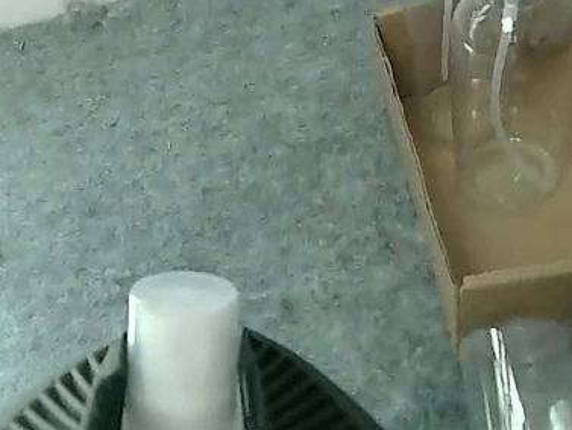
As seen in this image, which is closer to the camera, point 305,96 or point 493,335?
point 493,335

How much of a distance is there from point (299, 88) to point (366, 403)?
0.661ft

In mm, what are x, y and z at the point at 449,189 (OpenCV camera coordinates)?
(76, -12, 334)

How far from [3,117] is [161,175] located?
0.159m

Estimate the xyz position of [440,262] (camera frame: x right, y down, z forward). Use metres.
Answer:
(0.058, 0.018, 0.269)

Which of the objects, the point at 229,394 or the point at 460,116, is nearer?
the point at 229,394

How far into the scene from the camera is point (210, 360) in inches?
4.75

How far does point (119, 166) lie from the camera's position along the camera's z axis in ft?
1.323

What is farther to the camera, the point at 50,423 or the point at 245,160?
the point at 245,160

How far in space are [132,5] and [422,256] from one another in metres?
0.325

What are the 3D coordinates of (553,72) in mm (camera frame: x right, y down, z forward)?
(98, -53, 271)

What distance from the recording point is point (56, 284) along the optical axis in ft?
1.153

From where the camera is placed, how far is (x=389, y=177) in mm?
349

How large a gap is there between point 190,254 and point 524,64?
6.79 inches

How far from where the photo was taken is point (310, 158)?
36.9 cm

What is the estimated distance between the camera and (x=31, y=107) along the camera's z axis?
1.540 feet

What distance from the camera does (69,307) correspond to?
1.113 ft

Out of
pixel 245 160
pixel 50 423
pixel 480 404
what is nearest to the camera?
pixel 50 423

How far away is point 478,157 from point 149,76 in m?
0.234

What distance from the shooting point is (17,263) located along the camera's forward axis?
14.53 inches

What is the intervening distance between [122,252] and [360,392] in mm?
150

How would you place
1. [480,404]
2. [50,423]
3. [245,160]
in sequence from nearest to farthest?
1. [50,423]
2. [480,404]
3. [245,160]

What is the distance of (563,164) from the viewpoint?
1.062 feet
